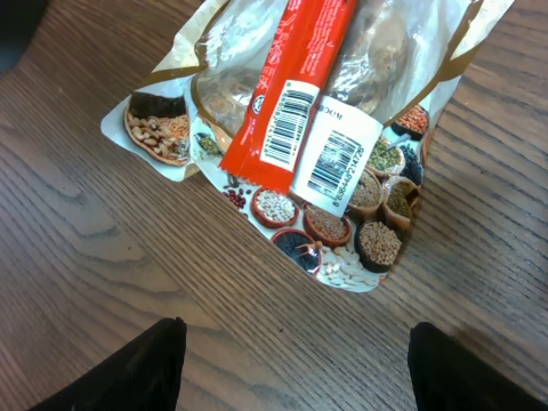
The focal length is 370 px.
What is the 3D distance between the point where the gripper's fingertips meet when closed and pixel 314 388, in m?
0.085

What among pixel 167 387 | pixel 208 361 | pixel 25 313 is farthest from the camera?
pixel 25 313

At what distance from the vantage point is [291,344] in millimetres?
171

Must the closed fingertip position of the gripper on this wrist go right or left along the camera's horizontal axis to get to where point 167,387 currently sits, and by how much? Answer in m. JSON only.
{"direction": "left", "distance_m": 0.031}

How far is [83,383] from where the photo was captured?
0.211 feet

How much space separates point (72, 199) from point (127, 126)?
9.9 centimetres

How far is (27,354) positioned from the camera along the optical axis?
25.3cm

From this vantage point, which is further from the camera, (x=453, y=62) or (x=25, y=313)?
(x=25, y=313)

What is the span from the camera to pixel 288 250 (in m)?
0.149

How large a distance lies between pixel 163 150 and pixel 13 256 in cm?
17.1

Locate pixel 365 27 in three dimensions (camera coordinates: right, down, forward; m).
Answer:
(0.035, -0.067, 0.137)

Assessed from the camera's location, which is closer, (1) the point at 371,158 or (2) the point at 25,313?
(1) the point at 371,158

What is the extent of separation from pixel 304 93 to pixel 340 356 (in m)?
0.112

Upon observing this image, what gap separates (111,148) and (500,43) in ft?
0.713

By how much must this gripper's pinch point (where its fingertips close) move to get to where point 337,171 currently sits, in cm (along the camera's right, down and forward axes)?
(1.7, -4.7, 4.2)

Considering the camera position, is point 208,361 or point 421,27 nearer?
point 421,27

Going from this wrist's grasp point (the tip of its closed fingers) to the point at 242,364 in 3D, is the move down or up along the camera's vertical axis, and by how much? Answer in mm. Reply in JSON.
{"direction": "down", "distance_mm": 43}

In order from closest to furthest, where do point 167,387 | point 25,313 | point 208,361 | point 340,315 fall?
point 167,387
point 340,315
point 208,361
point 25,313

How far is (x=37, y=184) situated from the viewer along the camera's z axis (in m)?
0.267

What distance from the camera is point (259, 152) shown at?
0.146 m

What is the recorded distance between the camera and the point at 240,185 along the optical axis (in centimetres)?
16.1

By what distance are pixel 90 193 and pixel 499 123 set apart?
0.231 meters

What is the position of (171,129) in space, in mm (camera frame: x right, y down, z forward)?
(-50, -37, 186)

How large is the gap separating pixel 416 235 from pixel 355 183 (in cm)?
3.9

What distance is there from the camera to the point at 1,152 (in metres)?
0.289

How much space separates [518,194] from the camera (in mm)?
136

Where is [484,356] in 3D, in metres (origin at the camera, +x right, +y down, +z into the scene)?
(0.081, 0.058, 0.136)
